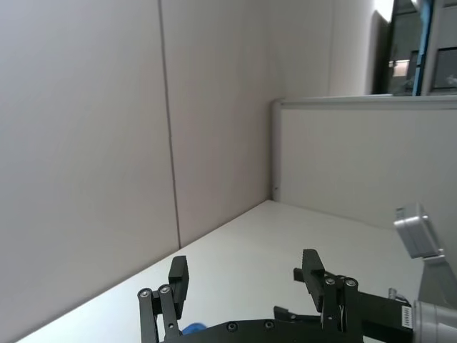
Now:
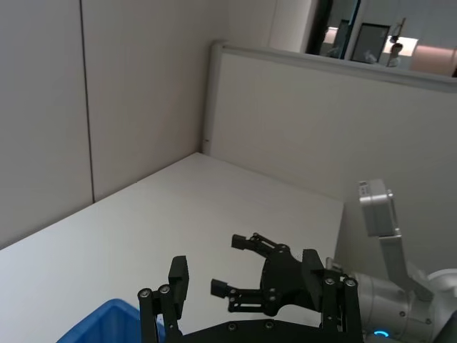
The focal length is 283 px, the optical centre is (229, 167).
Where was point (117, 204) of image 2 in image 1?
[199, 249]
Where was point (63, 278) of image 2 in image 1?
hidden
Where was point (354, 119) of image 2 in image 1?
[422, 152]
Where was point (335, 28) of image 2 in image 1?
[406, 61]
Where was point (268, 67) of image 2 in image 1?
[324, 115]
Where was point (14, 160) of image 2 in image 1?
[123, 214]
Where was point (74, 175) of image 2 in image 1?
[164, 225]
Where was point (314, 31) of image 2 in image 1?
[378, 69]
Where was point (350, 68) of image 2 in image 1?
[408, 104]
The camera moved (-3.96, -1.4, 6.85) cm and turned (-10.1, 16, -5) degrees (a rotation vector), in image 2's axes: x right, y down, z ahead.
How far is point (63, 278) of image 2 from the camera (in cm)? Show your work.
Match in image 1: hidden, so can't triangulate
Estimated depth ~ 42.0 cm
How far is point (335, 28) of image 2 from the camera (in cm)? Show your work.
Match in image 1: (406, 61)
Lens distortion: small
Corrected for the turn = (406, 61) rotated by (10.1, -16, 5) degrees = (329, 30)
Parallax in x = 329 - 335 = -6 px, too small to triangulate
Estimated depth ~ 287.9 cm
